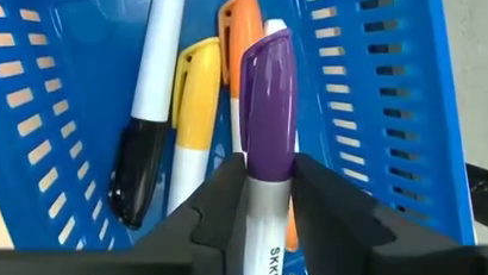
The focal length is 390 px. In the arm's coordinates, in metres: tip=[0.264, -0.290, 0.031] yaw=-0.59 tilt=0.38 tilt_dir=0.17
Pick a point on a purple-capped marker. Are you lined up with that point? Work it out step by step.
Purple-capped marker: pixel (264, 110)
Going straight down, the gripper lands at: (267, 165)
Gap right in the image ≈ -0.005 m
Gap up in the image ≈ 0.017 m
Image right, in the arm's axes = (cos(yaw), sin(yaw)) = (cos(-0.59), sin(-0.59)) = (0.831, -0.556)
Image up, in the arm's axes = (-sin(yaw), cos(yaw)) = (0.556, 0.831)
Move = gap right × image right + gap up × image up = -0.005 × (0.831, -0.556) + 0.017 × (0.556, 0.831) = (0.005, 0.017) m
Target = tip + move = (0.264, -0.290) + (0.005, 0.017) = (0.269, -0.273) m
Length of the move = √(0.005² + 0.017²) = 0.018 m
Lined up (within 0.02 m)? 0.018 < 0.02, so yes
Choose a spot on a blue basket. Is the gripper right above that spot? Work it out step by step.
Blue basket: pixel (390, 38)
Going straight down, the gripper lands at: (267, 165)
Gap right in the image ≈ 0.040 m
Gap up in the image ≈ 0.036 m
Image right, in the arm's axes = (cos(yaw), sin(yaw)) = (cos(-0.59), sin(-0.59)) = (0.831, -0.556)
Image up, in the arm's axes = (-sin(yaw), cos(yaw)) = (0.556, 0.831)
Move = gap right × image right + gap up × image up = 0.040 × (0.831, -0.556) + 0.036 × (0.556, 0.831) = (0.053, 0.008) m
Target = tip + move = (0.264, -0.290) + (0.053, 0.008) = (0.317, -0.282) m
Length of the move = √(0.053² + 0.008²) = 0.054 m
Lined up (within 0.02 m)? 0.054 ≥ 0.02, so no
